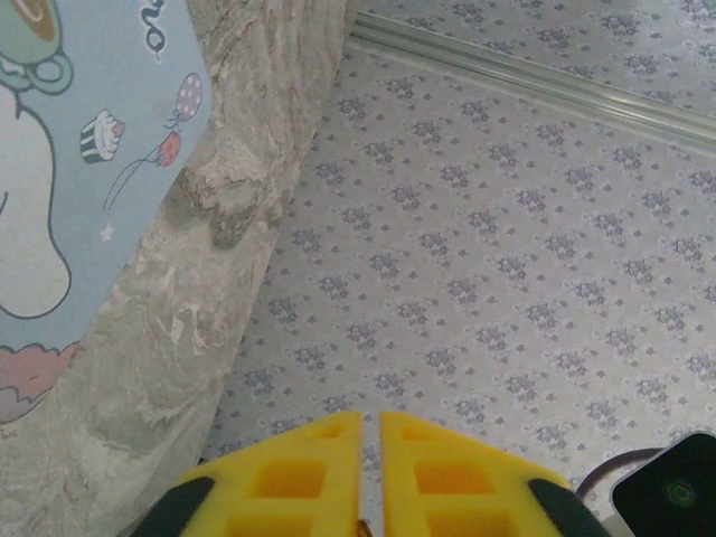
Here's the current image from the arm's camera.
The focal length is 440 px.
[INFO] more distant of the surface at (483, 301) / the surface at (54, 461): the surface at (483, 301)
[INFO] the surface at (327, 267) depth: 66 cm
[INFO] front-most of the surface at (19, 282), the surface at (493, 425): the surface at (19, 282)
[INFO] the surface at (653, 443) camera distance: 63 cm
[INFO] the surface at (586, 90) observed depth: 67 cm
